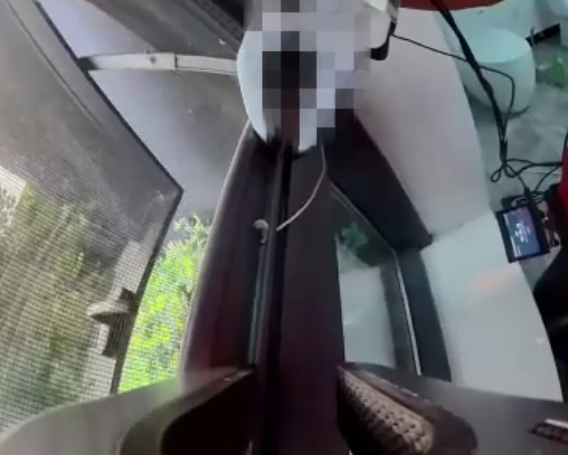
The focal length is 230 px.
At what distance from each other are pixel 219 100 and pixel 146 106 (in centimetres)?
15.5

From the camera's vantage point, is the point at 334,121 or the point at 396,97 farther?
the point at 396,97

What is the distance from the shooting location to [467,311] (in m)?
0.544

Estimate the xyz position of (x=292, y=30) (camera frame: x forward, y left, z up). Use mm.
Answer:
(153, -4, 151)

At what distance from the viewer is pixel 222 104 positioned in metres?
0.450

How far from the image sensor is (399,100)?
422 mm

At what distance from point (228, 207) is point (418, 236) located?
0.757 m

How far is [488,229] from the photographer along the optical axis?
0.617m

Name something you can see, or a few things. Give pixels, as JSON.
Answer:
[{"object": "bar", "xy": [294, 270]}]

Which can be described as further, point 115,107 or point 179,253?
point 179,253

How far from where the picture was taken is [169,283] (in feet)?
1.569

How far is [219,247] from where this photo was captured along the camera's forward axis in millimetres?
123

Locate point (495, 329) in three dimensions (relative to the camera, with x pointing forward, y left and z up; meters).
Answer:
(0.458, -0.573, -0.271)

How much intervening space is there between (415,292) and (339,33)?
2.458ft

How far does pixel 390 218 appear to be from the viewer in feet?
2.177

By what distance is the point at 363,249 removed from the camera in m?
0.692

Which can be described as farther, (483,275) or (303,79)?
(483,275)

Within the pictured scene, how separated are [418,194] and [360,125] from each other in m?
0.279
